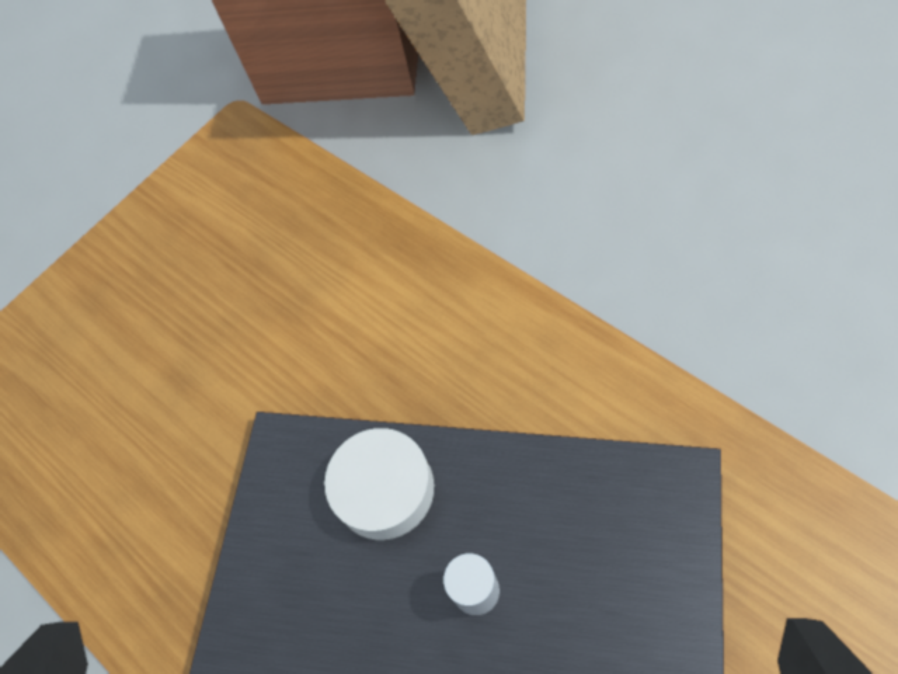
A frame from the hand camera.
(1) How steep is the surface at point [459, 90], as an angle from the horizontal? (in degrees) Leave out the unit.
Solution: 90
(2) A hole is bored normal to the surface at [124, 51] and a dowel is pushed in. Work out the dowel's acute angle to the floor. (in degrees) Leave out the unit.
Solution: 90
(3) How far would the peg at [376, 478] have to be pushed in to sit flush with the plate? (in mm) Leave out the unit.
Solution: 12
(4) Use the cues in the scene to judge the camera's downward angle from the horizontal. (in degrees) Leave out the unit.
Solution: 62
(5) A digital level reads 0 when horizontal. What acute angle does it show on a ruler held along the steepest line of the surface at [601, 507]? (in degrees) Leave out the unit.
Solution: 0
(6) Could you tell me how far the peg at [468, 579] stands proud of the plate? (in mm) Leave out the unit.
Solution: 20
